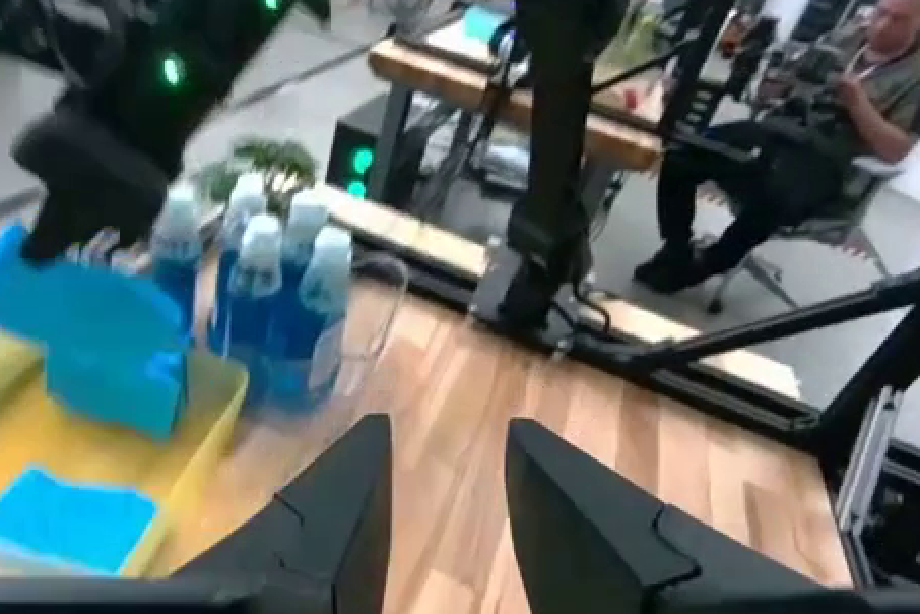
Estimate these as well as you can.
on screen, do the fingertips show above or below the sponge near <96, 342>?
below

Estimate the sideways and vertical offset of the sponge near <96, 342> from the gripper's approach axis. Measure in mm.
left 232 mm and down 112 mm

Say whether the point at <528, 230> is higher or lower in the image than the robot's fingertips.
higher

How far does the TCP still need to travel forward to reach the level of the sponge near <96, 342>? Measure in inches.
around 13.7 in

